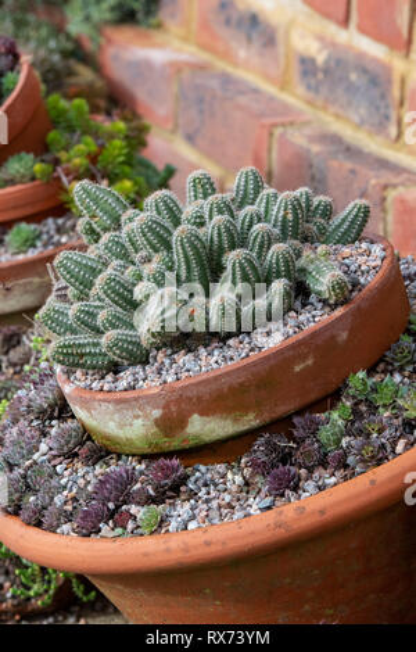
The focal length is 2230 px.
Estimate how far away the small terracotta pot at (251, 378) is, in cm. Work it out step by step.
Opposite edges: (81, 424), (408, 298)
Actual size ≈ 19.7 cm
Size in pixels = √((408 − 81)² + (424 − 298)²) = 350 px
Distance = focal length × actual size ÷ size in pixels = 2230 × 19.7 ÷ 350 = 125.5 cm
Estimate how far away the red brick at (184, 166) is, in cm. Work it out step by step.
Opposite edges: (149, 134), (224, 188)
Actual size ≈ 7.4 cm
Size in pixels = √((224 − 149)² + (188 − 134)²) = 92 px
Distance = focal length × actual size ÷ size in pixels = 2230 × 7.4 ÷ 92 = 179.4 cm
